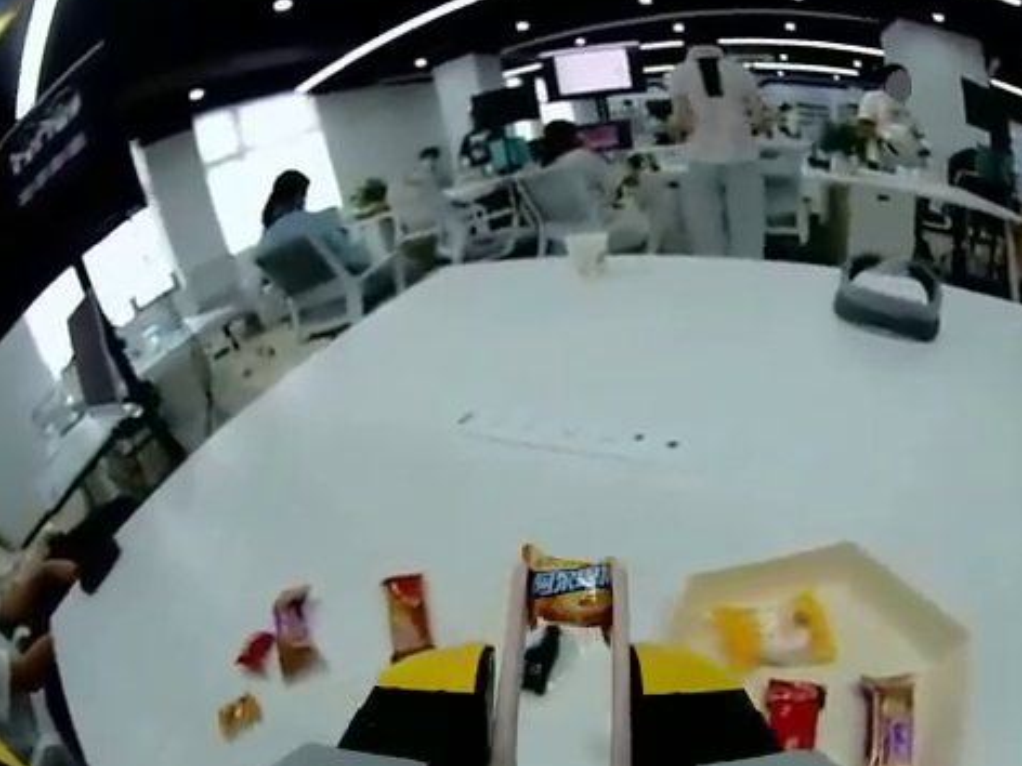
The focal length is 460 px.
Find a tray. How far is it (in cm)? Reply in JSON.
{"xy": [891, 632], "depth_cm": 21.5}
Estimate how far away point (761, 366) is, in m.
0.49
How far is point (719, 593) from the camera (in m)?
0.26
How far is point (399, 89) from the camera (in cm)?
451.7
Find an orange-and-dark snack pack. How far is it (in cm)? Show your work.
Position in the image: (568, 589)
Edge pixels: (528, 586), (612, 588)
Apparent size = √((612 - 528)² + (588 - 586)²) = 84 px
Physical size ≈ 2.4 cm
Depth = focal length × physical size / apparent size = 460 × 2.4 / 84 = 13.1 cm
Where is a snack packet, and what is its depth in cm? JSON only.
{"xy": [791, 635], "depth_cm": 22.6}
